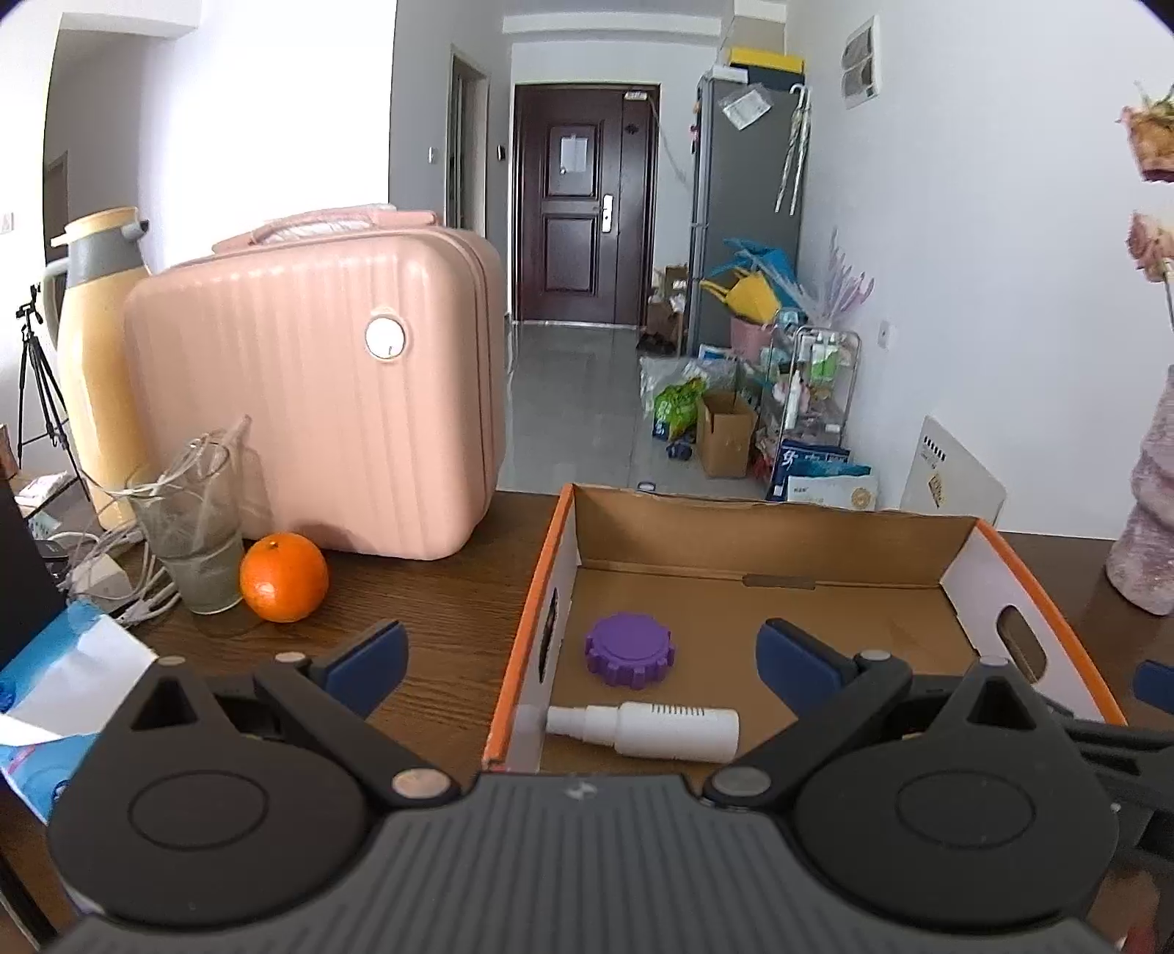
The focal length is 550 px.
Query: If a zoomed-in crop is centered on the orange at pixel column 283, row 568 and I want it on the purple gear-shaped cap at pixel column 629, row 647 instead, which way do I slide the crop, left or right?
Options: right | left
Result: right
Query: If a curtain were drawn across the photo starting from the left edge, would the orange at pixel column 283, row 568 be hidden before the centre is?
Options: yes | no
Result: yes
